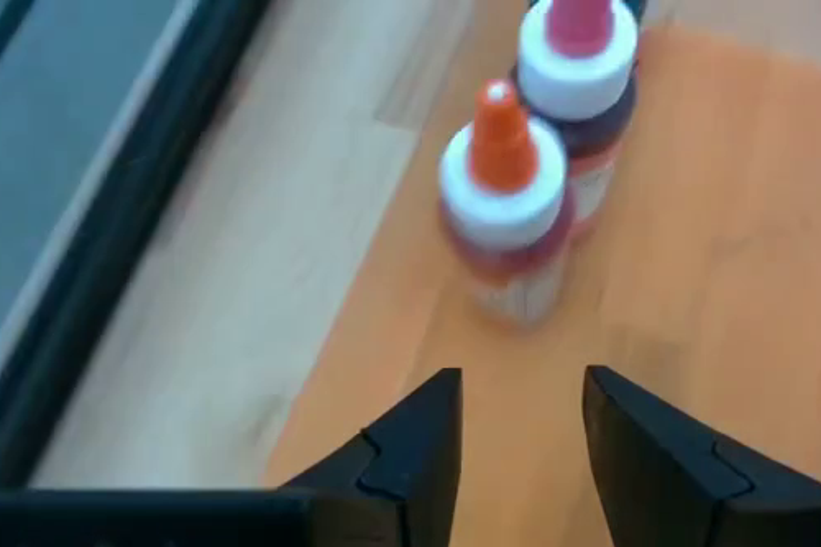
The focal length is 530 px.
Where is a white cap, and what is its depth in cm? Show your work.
Location: (570, 87)
Edge pixels: (519, 59), (632, 59)
Apparent size = 632 - 519 = 113 px
Actual size ≈ 2.9 cm
Depth = focal length * actual size / apparent size = 530 * 2.9 / 113 = 13.6 cm
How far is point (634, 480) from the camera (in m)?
0.079
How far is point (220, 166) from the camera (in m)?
0.228
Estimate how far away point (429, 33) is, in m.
0.236
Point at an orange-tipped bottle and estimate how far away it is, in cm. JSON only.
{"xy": [501, 166], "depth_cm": 12.0}
